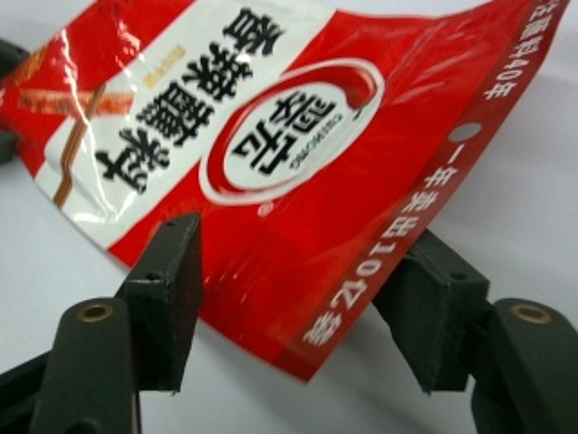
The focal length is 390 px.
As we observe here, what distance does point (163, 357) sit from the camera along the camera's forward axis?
7.2 centimetres

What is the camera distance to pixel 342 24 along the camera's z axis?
189 mm

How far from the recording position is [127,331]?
60 mm

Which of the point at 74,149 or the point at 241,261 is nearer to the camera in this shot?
the point at 241,261

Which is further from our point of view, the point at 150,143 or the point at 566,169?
the point at 150,143

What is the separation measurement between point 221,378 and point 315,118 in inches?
4.09

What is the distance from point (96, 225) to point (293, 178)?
0.261 ft

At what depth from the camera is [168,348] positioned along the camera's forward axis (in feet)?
0.236

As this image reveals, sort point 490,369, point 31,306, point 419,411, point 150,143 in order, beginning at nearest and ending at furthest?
1. point 490,369
2. point 419,411
3. point 31,306
4. point 150,143

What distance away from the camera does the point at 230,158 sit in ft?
0.517

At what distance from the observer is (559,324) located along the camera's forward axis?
0.220 ft

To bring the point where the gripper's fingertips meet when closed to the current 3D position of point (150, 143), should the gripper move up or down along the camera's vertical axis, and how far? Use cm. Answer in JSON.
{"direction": "up", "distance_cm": 3.8}

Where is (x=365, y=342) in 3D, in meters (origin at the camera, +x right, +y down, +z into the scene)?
(0.023, 0.038, 0.122)

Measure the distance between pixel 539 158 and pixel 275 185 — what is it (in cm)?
9.3

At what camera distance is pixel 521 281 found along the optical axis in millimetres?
126

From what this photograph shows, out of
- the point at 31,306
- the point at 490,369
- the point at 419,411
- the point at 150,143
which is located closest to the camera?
the point at 490,369

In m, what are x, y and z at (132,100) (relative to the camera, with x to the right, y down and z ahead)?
(-0.070, -0.052, 0.169)

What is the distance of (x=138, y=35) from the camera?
17.8 centimetres

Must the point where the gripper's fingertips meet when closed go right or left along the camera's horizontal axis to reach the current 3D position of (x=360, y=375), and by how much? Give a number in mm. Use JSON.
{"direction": "right", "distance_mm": 22}

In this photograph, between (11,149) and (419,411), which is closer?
(419,411)

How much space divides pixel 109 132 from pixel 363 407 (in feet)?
0.465

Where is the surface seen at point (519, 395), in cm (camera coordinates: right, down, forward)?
(3.2, 2.5, 5.8)

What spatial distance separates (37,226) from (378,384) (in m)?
0.145

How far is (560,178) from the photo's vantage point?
0.141 meters

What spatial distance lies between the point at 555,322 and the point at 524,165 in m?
0.094

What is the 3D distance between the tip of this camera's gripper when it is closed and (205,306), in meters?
0.033

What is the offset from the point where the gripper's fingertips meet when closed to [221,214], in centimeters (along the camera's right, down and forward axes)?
(-2.4, -0.7, 3.3)
